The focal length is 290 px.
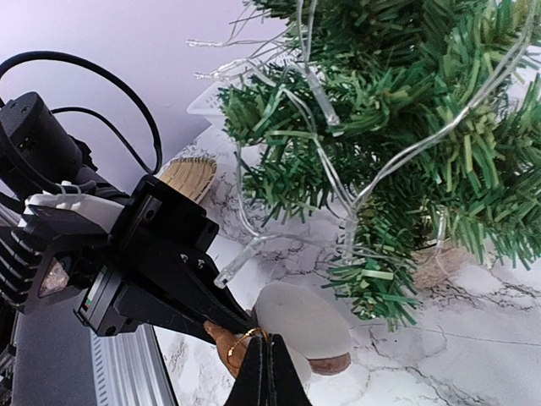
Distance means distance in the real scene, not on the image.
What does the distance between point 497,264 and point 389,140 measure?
0.202 metres

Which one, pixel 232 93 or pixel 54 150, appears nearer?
pixel 232 93

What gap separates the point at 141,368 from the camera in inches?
12.33

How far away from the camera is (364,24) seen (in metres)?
0.093

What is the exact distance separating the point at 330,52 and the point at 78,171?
17.9 cm

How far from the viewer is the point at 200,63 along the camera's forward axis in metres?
0.685

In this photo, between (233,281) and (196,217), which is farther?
(233,281)

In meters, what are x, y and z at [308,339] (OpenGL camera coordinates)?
(0.025, -0.076, -0.146)

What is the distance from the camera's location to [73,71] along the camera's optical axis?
1.792 ft

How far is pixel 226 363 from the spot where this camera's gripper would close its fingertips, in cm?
3.6

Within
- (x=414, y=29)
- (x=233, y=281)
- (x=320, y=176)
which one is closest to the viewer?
(x=414, y=29)

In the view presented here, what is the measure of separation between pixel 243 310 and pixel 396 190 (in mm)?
117

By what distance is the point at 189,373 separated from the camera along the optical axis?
0.906ft

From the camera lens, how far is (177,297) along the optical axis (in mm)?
137

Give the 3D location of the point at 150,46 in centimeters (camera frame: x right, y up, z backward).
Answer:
(-27.5, 37.8, -60.9)

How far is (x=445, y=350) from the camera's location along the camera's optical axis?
0.178m

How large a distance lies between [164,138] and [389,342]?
0.693 metres

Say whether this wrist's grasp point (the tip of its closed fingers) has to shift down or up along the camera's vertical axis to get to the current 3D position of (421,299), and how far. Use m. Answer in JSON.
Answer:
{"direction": "down", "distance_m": 0.033}

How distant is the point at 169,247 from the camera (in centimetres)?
14.5

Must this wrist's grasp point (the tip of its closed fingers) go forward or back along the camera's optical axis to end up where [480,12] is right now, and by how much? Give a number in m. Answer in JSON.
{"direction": "back", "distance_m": 0.023}

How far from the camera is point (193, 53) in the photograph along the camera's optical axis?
66.6 centimetres

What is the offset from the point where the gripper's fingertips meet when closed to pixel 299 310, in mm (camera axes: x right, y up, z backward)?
(20, -11, -64)

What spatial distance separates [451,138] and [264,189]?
82 millimetres

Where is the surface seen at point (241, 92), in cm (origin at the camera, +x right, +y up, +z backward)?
(-1.0, 4.7, -12.1)

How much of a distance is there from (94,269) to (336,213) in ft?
0.887

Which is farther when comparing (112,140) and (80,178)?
(112,140)

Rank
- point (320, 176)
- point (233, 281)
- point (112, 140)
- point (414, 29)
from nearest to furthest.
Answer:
point (414, 29) → point (320, 176) → point (233, 281) → point (112, 140)
